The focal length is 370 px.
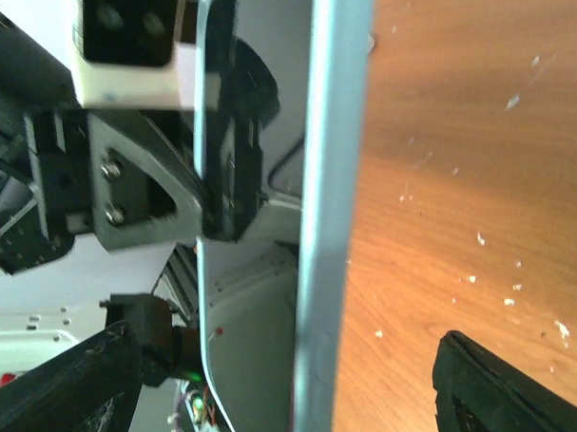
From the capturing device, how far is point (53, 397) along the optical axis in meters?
0.061

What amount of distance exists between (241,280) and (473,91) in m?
0.307

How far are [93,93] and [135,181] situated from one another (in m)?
0.046

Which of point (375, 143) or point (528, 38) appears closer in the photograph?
point (528, 38)

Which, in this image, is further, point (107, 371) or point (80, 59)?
point (80, 59)

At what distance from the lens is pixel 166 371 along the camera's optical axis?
40.5 centimetres

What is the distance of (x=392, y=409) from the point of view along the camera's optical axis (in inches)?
11.30

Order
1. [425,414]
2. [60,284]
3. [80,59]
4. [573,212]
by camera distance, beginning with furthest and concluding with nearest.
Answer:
[60,284] → [425,414] → [573,212] → [80,59]

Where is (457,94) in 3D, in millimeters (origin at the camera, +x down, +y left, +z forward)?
(-116, -161, 353)

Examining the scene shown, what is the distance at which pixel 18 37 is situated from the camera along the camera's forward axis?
206 millimetres

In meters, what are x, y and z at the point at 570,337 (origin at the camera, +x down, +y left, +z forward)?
(0.072, -0.168, 0.222)

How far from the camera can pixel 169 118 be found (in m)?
0.178

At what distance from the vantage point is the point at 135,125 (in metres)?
0.153

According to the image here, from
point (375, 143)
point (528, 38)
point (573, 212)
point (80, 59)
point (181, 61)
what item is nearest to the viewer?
point (80, 59)

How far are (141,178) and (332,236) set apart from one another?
11.9 centimetres

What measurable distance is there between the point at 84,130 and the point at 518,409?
0.178 meters

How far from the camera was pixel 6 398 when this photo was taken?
5.7cm

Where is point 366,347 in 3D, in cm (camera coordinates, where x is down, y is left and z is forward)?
(11.5, -6.8, 32.5)

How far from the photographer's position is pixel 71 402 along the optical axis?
0.066 m

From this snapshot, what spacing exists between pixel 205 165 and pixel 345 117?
73 millimetres

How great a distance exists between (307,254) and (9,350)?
0.396 meters

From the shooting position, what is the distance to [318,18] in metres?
0.061
